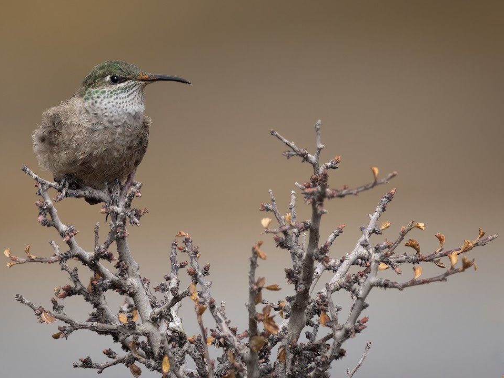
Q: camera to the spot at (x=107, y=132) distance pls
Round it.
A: About 30 centimetres.
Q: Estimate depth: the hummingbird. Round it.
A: About 30 centimetres.
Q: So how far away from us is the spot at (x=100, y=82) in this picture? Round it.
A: About 31 centimetres.
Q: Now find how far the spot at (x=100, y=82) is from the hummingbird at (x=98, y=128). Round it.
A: About 2 centimetres.
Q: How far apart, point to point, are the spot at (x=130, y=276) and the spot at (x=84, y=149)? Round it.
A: About 5 centimetres.
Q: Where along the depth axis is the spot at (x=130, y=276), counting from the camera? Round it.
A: About 28 centimetres.
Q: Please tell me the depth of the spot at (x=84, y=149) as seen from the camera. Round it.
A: About 30 centimetres.
